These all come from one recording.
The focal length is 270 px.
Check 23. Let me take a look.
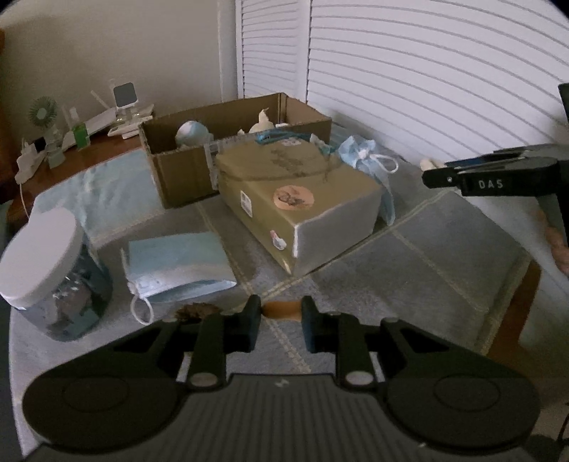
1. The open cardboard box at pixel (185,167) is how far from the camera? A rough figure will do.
25 cm
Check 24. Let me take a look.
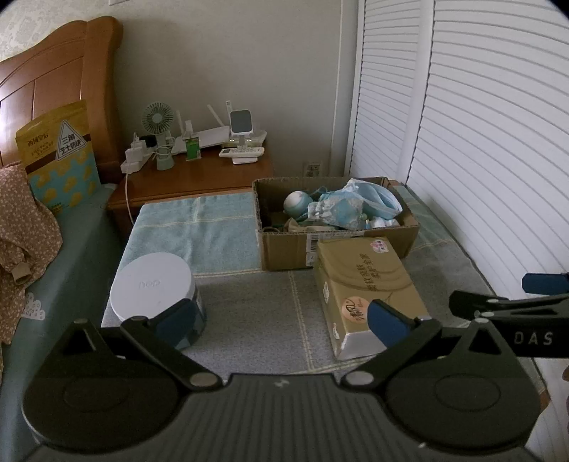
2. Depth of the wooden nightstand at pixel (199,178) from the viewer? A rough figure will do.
69 cm
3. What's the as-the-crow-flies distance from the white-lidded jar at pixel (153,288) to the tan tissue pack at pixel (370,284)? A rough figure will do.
22 cm
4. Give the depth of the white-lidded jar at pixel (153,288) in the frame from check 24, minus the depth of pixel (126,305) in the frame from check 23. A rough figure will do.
6 cm
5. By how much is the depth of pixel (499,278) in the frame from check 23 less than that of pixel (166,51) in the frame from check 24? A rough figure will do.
49 cm
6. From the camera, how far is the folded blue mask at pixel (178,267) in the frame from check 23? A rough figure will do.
19 cm
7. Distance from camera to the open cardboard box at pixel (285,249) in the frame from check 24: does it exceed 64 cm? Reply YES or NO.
NO
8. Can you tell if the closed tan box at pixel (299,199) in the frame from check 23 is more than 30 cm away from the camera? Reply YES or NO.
NO
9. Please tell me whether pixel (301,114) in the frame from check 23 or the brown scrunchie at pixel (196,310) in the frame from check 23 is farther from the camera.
Pixel (301,114) in the frame from check 23
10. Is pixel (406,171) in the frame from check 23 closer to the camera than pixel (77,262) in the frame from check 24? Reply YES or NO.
YES
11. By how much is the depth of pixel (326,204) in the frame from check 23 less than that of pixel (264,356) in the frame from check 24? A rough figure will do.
8 cm
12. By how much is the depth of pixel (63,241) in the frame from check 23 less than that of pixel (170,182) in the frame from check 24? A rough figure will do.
53 cm
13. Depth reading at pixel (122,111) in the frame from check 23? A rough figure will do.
63 cm
